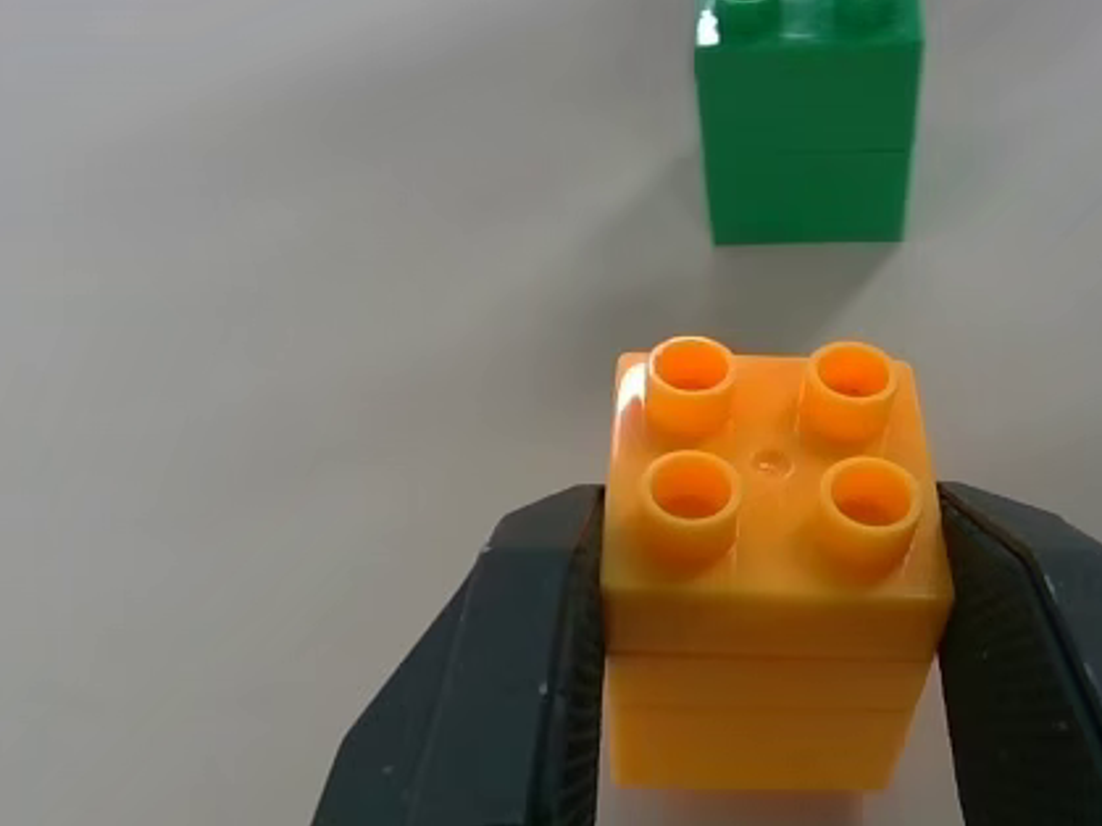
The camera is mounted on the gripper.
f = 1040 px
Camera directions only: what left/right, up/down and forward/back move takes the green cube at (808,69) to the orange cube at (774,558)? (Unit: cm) Left 0.9 centimeters, down 6.2 centimeters, back 5.2 centimeters.
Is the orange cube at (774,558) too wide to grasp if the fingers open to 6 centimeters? Nope.
